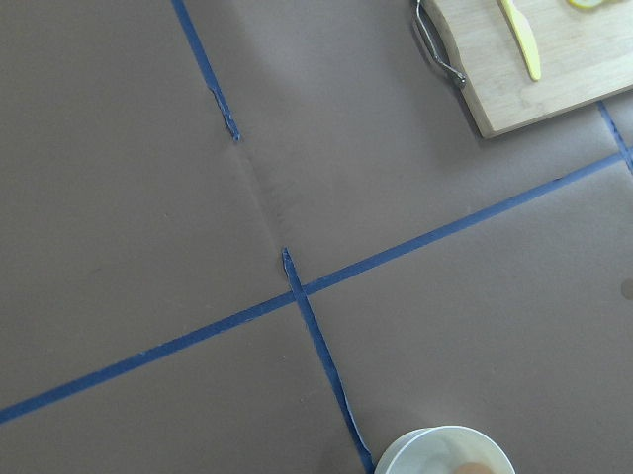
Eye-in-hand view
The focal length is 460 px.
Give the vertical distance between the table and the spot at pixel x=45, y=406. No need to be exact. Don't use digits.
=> zero inches
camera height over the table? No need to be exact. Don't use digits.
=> sixteen inches
